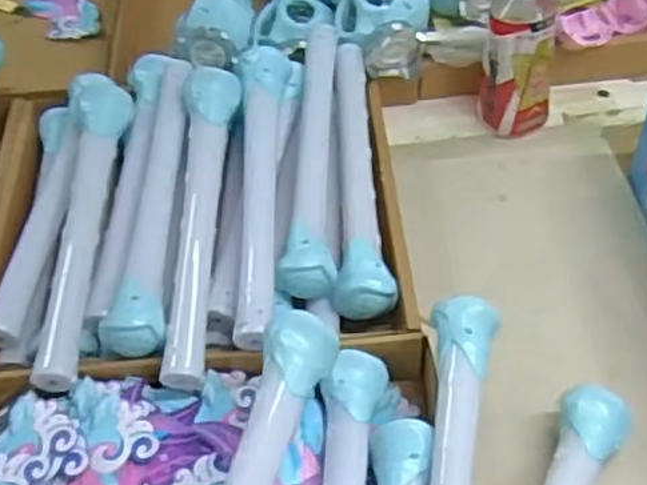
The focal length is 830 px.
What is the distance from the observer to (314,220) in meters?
0.73

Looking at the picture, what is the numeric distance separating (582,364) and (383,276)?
0.19m

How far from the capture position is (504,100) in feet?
2.80

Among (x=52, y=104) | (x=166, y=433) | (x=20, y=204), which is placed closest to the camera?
(x=166, y=433)

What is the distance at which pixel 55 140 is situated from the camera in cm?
84.6

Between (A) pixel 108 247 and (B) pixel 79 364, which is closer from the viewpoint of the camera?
(B) pixel 79 364

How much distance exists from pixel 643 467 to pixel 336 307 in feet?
0.90

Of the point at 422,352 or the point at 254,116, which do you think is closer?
the point at 422,352

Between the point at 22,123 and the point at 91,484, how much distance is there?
1.398 ft

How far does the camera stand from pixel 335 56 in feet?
2.79

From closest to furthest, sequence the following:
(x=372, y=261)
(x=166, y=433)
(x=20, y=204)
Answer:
(x=166, y=433) → (x=372, y=261) → (x=20, y=204)

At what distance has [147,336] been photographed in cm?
65.6

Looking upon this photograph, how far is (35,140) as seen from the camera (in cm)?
86.3

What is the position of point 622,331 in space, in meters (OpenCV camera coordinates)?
(0.263, 0.078, 0.733)

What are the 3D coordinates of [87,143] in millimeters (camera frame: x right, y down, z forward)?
(-222, -93, 782)

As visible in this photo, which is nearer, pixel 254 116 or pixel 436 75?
pixel 254 116

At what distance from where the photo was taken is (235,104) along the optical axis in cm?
77.9

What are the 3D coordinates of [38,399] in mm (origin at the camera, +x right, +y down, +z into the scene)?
(-221, 121, 645)

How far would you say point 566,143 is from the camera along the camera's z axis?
873 millimetres

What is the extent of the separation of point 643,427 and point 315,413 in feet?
0.87

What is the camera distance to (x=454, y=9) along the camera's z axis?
0.91 meters

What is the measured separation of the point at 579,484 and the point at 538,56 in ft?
1.39

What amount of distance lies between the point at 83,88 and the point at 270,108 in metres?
0.20
